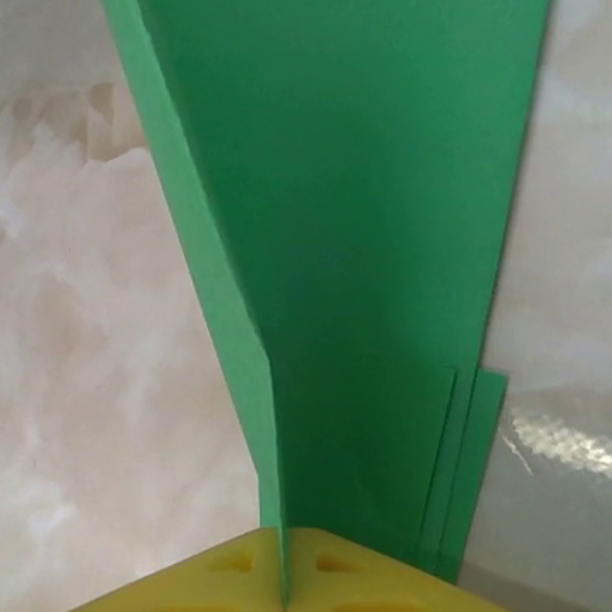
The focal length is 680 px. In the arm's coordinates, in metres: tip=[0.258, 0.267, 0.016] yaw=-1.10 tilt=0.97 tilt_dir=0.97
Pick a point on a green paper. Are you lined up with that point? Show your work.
Green paper: at (329, 47)
Where the gripper would land if lowered vertically: (324, 563)
Error right in the picture ≈ 0.009 m
Error up in the picture ≈ 0.084 m
Picture right, in the arm's axes = (cos(yaw), sin(yaw)) = (cos(-1.10), sin(-1.10)) = (0.454, -0.891)
Picture up, in the arm's axes = (-sin(yaw), cos(yaw)) = (0.891, 0.454)
Move = error right × picture right + error up × picture up = 0.009 × (0.454, -0.891) + 0.084 × (0.891, 0.454) = (0.079, 0.030) m
New position = tip + move = (0.258, 0.267) + (0.079, 0.030) = (0.337, 0.297) m
Distance to move = √(0.079² + 0.030²) = 0.085 m
Lined up (within 0.02 m)? 0.085 ≥ 0.02, so no
